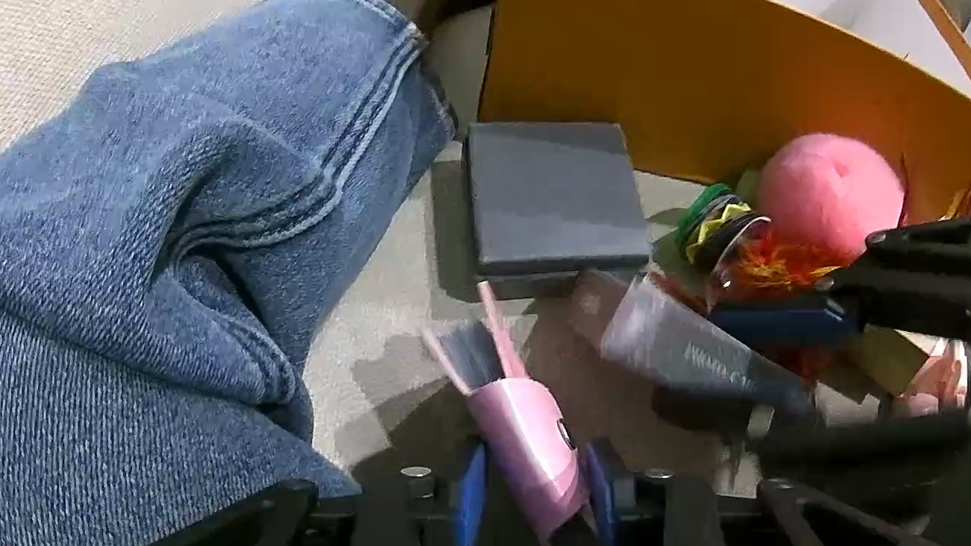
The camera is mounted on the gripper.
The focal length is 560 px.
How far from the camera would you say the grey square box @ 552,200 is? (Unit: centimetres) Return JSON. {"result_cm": 22.5}
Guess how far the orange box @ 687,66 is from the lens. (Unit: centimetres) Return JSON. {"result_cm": 21.2}
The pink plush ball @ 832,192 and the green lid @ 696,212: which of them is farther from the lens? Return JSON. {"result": "green lid"}
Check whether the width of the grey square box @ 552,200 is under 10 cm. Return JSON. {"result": true}
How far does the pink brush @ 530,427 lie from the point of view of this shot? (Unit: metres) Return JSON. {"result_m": 0.141}
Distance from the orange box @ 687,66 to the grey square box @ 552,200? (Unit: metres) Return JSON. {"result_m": 0.082}
